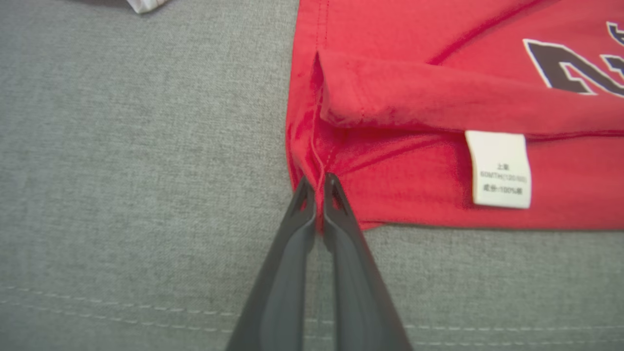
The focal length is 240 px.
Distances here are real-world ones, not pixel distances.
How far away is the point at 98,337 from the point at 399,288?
0.380ft

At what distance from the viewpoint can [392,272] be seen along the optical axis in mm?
92

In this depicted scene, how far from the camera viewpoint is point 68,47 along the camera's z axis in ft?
0.40

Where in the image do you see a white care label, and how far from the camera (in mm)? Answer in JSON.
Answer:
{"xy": [499, 167], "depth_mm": 94}

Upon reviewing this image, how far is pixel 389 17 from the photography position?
0.14 meters

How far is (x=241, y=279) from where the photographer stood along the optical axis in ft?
0.30

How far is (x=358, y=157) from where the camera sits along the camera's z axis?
10.1 cm

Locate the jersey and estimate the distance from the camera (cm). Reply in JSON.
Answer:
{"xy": [438, 97], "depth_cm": 9.5}

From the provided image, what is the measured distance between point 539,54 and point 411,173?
0.12 metres

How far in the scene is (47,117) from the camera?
0.344ft

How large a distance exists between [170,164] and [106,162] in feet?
0.09

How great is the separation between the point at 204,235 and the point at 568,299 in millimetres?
149

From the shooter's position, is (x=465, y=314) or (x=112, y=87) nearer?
(x=465, y=314)

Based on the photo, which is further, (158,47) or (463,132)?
(158,47)

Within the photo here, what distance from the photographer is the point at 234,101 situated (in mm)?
111

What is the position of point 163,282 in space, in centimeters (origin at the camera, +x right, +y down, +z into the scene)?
(-5.6, 4.3, 8.9)

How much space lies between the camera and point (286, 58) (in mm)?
122

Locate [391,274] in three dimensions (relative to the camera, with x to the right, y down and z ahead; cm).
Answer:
(3.1, 4.1, 9.2)
